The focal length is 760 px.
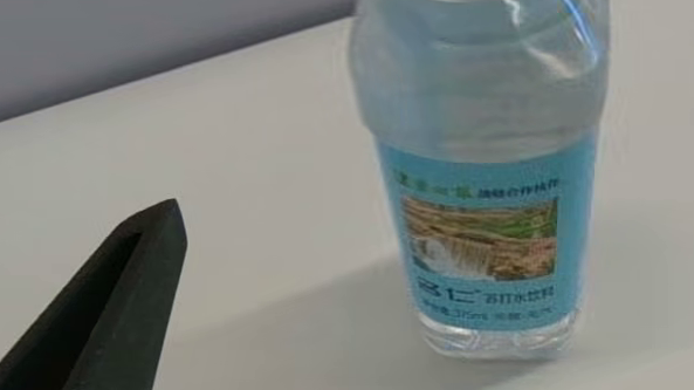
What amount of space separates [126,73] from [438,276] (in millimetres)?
240

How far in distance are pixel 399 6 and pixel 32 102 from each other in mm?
281

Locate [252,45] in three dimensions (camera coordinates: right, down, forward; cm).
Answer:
(-4.7, -7.5, 39.6)

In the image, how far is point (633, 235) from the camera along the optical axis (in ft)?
0.904

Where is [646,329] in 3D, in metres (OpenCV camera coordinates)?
(0.104, 0.047, 0.251)

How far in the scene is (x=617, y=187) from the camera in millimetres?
292

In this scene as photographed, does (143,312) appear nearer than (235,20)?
Yes

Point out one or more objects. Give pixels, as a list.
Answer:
- soda water (478, 120)

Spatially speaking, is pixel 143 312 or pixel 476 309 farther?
pixel 476 309

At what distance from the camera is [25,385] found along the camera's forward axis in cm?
8.6

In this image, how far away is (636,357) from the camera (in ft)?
0.804

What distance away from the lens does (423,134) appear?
171 millimetres

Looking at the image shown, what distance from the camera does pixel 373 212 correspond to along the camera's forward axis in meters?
0.308

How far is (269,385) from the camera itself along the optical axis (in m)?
0.267

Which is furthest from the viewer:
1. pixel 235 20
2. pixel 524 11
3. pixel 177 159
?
pixel 235 20

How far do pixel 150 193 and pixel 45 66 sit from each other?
9.2 centimetres

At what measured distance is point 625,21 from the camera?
35.2 centimetres

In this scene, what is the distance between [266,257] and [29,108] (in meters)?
0.168
